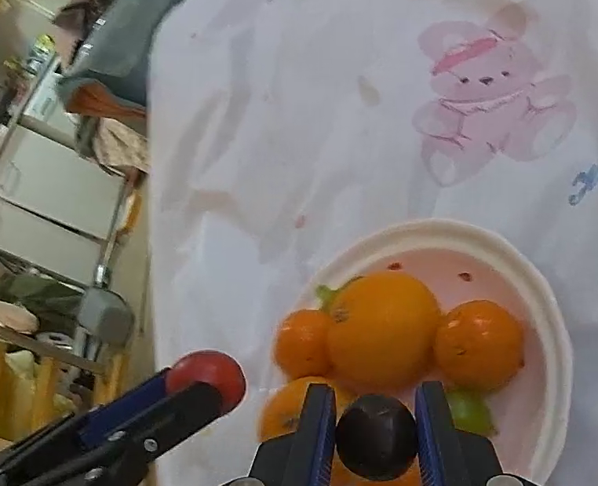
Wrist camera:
Input: Find a plum. Give the pixel, then the depth in mm. Don't guess: give "N/A" if it isn't shown.
Output: (377, 434), 103 mm
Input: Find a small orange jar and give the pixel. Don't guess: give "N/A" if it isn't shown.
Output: N/A
Input: Point to the plate, then give the depth in mm. Don't guess: give "N/A" if it isn't shown.
Output: (555, 366), 181 mm
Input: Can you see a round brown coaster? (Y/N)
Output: N
